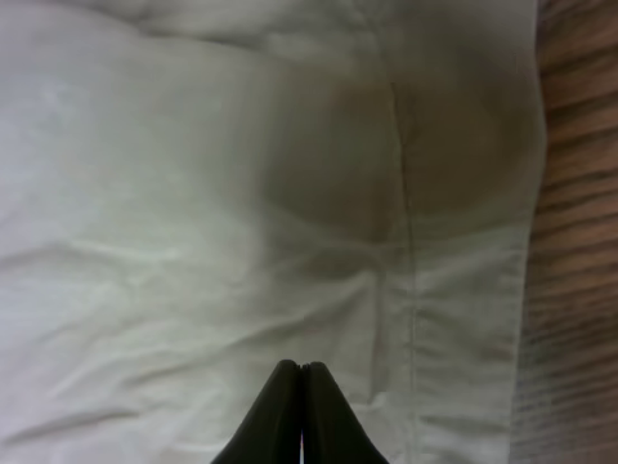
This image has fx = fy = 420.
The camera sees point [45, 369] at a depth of 6.4 in.
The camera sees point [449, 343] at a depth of 4.9 in.
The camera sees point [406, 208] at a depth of 4.6 in.
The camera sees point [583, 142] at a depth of 3.9 in.
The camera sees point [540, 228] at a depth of 4.3 in.
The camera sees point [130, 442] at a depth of 6.5 in.
